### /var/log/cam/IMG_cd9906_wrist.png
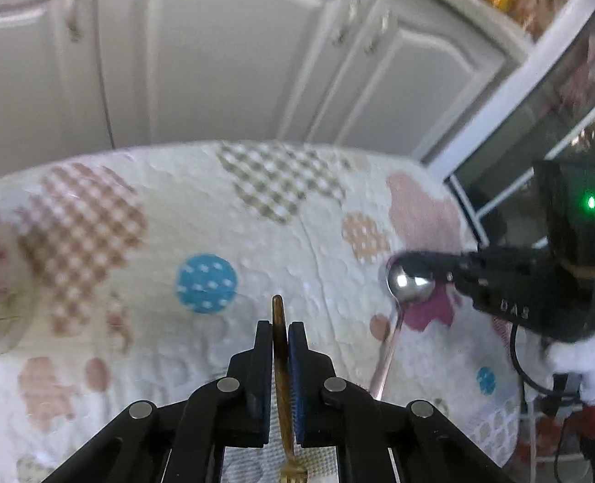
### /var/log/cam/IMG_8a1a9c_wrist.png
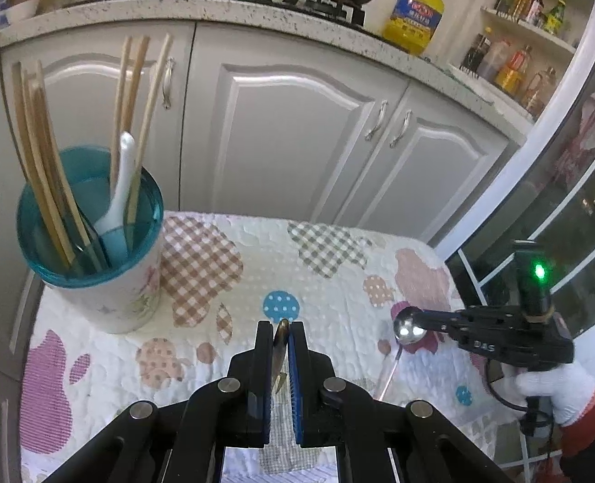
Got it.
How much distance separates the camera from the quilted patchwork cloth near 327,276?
35.2 cm

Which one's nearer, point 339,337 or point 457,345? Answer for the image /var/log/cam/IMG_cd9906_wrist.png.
Point 339,337

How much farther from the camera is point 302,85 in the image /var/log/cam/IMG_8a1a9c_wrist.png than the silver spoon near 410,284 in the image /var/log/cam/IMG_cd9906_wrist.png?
28.9 cm

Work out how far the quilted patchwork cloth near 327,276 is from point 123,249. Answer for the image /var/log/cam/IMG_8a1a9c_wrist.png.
24.0 cm

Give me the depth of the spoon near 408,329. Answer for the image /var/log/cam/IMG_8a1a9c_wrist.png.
29.4 cm

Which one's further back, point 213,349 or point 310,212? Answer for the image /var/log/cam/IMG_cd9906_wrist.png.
Point 310,212

